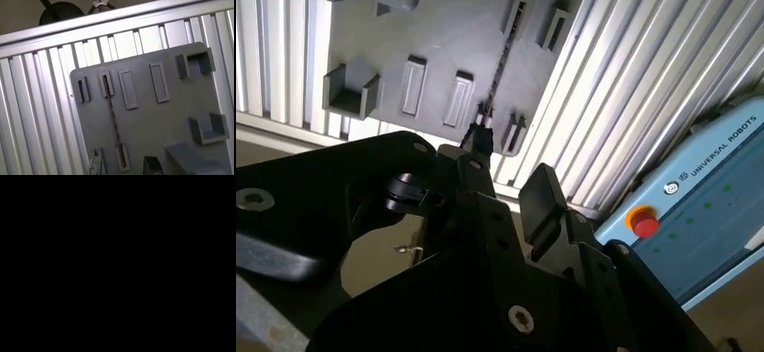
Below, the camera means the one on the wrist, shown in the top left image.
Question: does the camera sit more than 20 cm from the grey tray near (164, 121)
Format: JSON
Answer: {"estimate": true}

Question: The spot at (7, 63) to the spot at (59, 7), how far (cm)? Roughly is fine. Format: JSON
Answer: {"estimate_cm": 81}

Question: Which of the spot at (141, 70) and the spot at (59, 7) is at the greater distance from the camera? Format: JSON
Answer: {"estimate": "spot at (59, 7)"}

